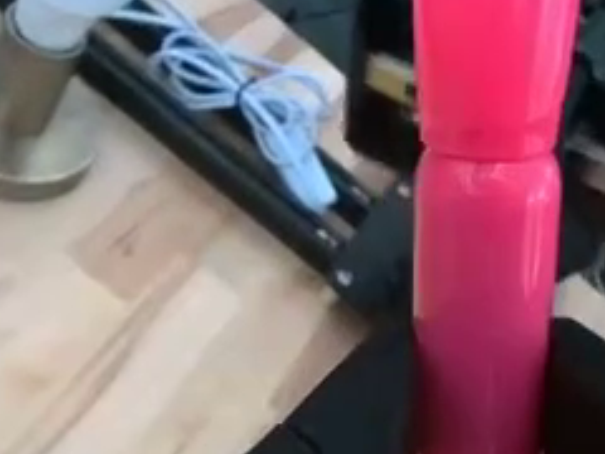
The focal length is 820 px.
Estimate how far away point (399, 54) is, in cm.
19.4
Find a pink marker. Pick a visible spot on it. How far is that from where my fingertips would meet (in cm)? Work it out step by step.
Where the fingertips would meet: at (485, 362), depth ≈ 11.0 cm
Pink marker: at (477, 238), depth ≈ 9.0 cm
Ahead = object depth - fingertip depth = 9.0 - 11.0 = -2.0 cm
Right of the fingertips ≈ -0.3 cm
Down from the fingertips ≈ -1.7 cm
Straight-line distance = √(ahead² + right² + down²) = √((-2.0)² + (-0.3)² + (-1.7)²) = 2.6 cm
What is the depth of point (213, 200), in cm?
50.1
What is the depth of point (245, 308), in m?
0.466
